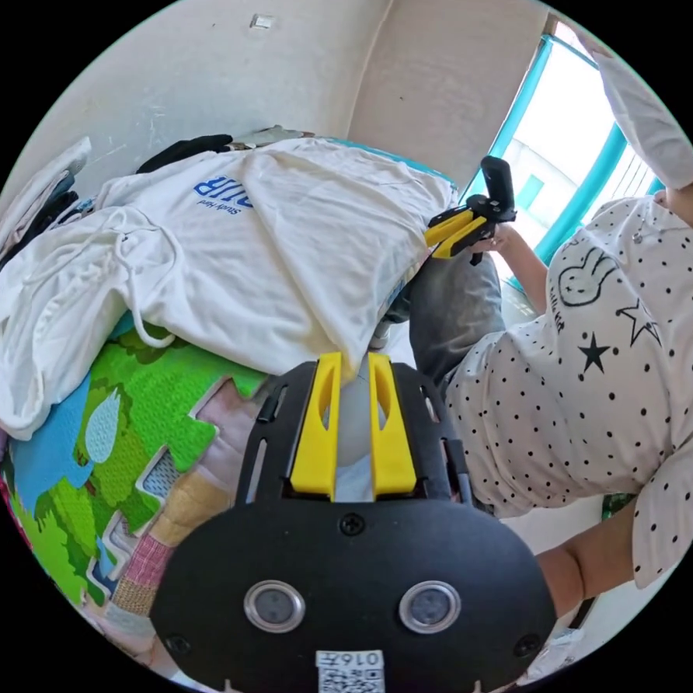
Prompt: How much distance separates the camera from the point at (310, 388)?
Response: 95 millimetres

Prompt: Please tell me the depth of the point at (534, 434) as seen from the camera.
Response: 199 millimetres

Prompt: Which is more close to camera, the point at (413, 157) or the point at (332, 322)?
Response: The point at (332, 322)

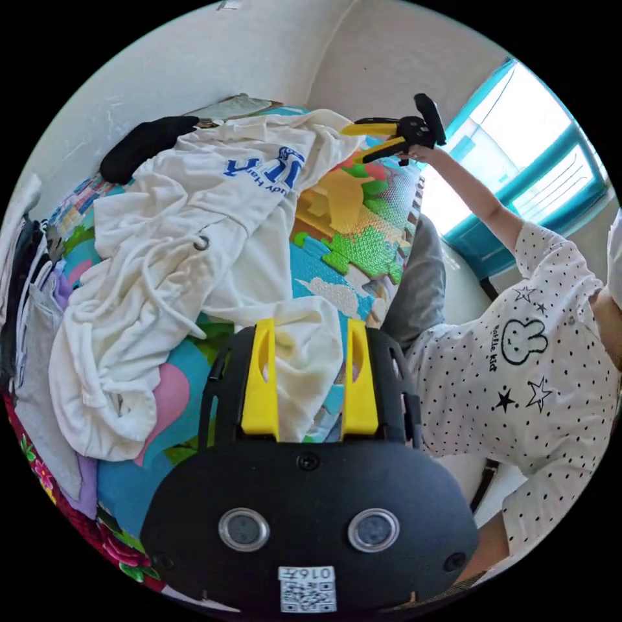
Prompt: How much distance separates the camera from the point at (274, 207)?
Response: 263 millimetres

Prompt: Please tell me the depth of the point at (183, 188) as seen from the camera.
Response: 234 millimetres

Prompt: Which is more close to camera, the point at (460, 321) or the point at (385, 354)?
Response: The point at (385, 354)

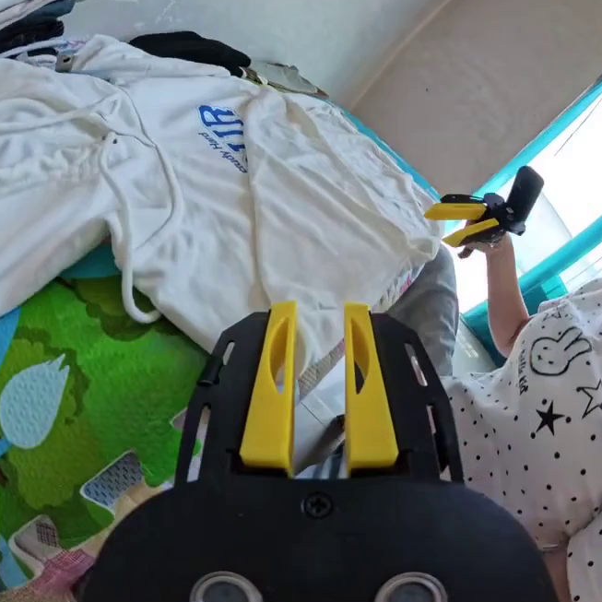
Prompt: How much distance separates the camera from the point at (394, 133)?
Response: 1508 millimetres

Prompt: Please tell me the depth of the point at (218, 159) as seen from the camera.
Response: 298 millimetres

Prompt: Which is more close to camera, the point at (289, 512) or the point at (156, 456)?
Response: The point at (289, 512)

